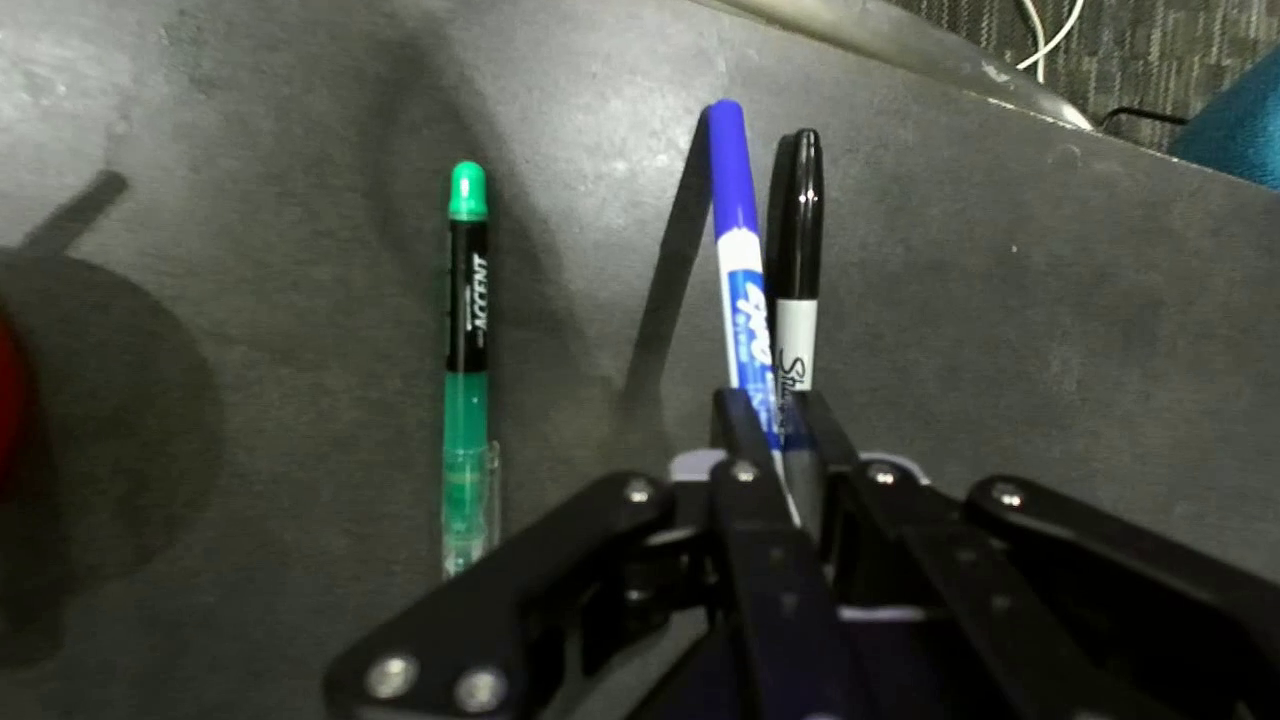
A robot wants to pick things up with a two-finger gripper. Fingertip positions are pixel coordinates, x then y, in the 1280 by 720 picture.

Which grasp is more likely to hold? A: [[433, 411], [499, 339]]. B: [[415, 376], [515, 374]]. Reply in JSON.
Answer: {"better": "B", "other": "finger_hits_object"}

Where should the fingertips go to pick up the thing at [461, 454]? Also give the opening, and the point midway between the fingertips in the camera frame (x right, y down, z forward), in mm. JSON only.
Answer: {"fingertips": [[405, 370], [523, 372]], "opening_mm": 33, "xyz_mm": [-50, 3, 210]}

